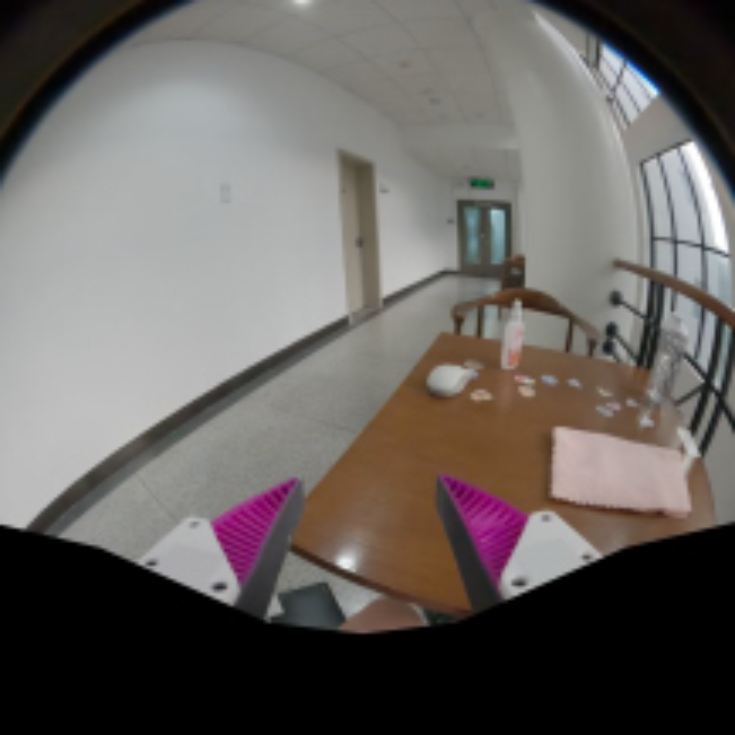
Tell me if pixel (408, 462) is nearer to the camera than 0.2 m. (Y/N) N
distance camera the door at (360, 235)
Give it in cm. 381.6 cm
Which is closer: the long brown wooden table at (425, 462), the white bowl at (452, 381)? the long brown wooden table
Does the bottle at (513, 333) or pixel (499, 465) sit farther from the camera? the bottle at (513, 333)
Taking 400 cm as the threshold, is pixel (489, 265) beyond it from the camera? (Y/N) Y
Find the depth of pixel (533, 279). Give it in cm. 158.7 cm
